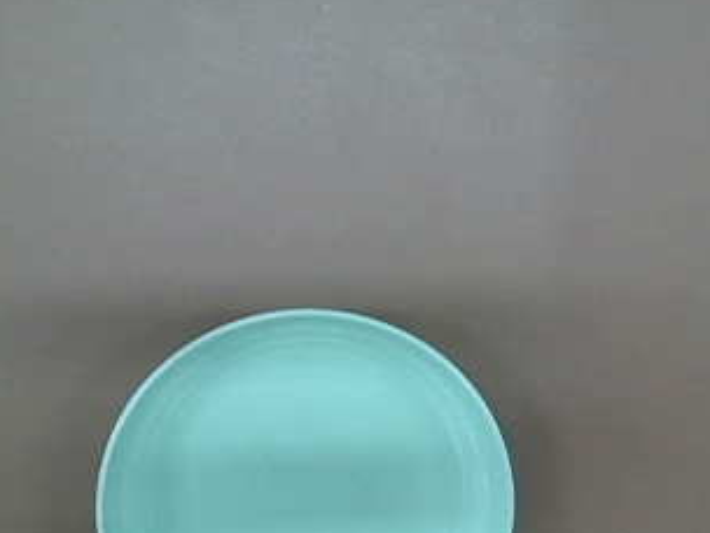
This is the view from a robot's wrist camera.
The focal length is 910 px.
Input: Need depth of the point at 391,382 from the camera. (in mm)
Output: 441 mm.
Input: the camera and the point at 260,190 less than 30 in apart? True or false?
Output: True.
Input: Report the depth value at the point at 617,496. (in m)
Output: 0.458 m.
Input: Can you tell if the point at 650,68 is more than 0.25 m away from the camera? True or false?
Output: True.
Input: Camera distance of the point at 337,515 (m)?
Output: 0.448 m.
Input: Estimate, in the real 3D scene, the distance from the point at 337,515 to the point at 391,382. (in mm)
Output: 73 mm.
